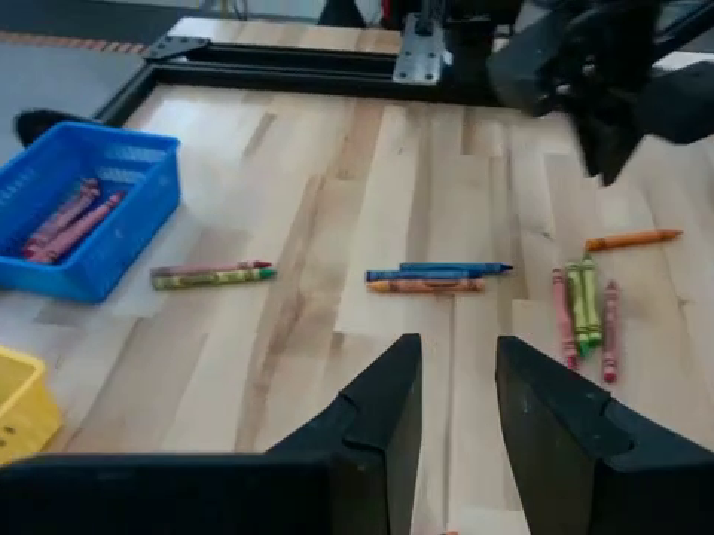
Prompt: If the image is turned a quarter turn counterclockwise, does the red crayon at column 67, row 238 end up lower or higher than the blue crayon at column 491, row 268? Answer in JSON.
Response: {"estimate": "lower"}

Prompt: A puck slides from the blue crayon at column 491, row 268 horizontally toward the right border of the image. Will it go over the image's central vertical line? Answer in JSON.
Response: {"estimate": "no"}

